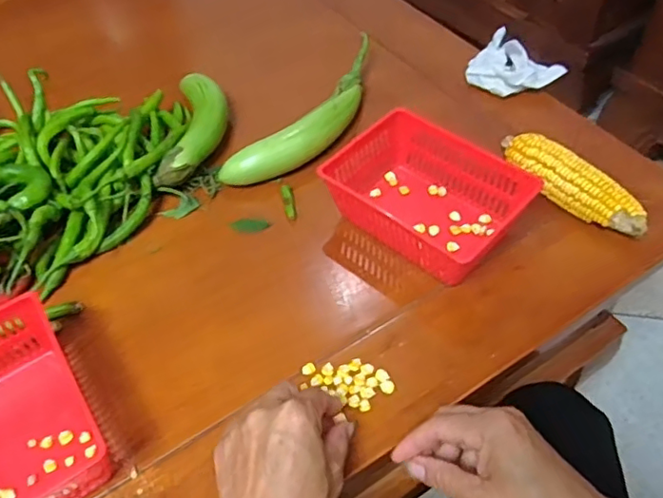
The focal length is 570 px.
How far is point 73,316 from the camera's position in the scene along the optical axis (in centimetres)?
48.1

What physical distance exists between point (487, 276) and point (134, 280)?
30.6 centimetres

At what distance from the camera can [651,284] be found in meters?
1.088

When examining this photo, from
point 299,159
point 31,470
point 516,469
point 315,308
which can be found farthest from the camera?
point 299,159

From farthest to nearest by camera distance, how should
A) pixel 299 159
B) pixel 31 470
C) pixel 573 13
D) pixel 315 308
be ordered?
pixel 573 13
pixel 299 159
pixel 315 308
pixel 31 470

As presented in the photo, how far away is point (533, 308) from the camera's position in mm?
478

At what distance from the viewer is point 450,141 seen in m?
0.514

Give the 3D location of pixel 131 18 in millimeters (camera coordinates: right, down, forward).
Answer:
(-317, -366, 905)

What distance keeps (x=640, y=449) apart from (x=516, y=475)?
2.426 feet

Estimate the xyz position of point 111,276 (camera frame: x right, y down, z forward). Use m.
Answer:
(-0.196, 0.024, 0.507)

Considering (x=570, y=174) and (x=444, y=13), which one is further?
(x=444, y=13)

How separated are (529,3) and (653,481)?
1.024 meters

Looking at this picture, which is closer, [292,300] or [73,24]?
[292,300]

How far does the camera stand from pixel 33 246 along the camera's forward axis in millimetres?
499

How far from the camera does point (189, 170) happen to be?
1.784 ft

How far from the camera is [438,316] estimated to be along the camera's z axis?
0.456 m

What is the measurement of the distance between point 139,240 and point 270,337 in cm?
16.2

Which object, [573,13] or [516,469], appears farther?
[573,13]

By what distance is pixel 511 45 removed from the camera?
0.631m

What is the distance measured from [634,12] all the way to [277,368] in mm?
1082

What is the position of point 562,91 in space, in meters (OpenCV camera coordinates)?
(0.548, -0.373, 1.368)

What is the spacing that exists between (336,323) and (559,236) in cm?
21.6

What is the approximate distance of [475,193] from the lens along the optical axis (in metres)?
0.521
